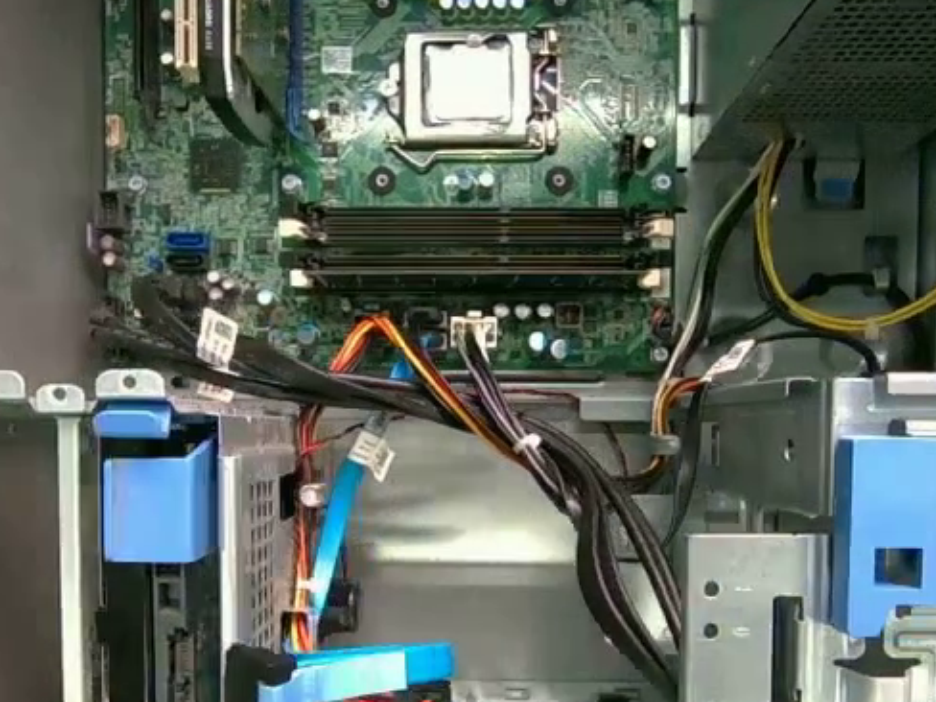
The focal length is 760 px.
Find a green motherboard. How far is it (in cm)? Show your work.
Position in the image: (332, 158)
Edges: (106, 185), (679, 185)
Size in the image = 679 − 106 = 573 px
True size ≈ 24.4 cm
Distance = focal length × true size / size in the image = 760 × 24.4 / 573 = 32.4 cm
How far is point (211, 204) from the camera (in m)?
0.32
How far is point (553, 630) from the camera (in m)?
0.34
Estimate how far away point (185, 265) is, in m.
0.32
